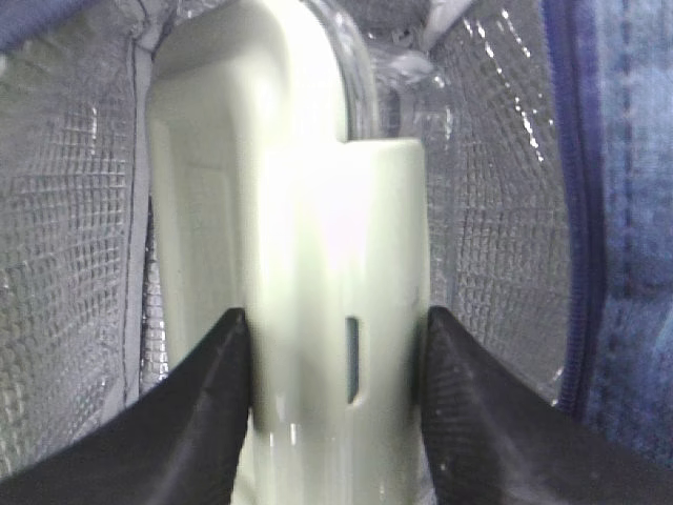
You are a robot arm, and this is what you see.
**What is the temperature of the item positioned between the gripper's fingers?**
The temperature of that item cannot be determined from the photo.

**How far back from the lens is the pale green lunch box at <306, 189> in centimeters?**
Somewhere near 9.9 cm.

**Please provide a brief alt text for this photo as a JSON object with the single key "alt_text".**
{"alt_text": "Black gripper fingers around a pale green container inside a bag with a silver lining and blue fabric edge."}

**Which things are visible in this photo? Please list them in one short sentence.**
The photo shows two black gripper fingers, pale green containers, and a bag with a silver lining and blue fabric.

